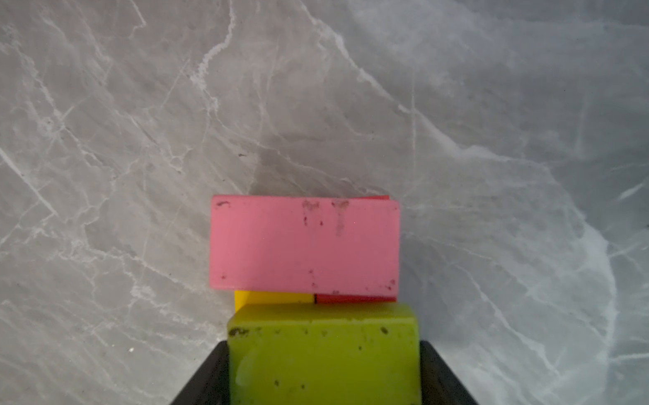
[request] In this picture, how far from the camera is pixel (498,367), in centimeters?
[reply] 11.7 centimeters
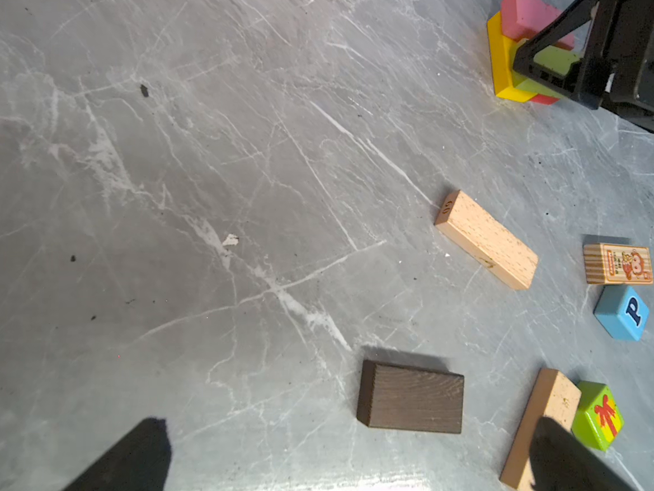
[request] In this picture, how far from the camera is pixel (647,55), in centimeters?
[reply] 16.8 centimeters
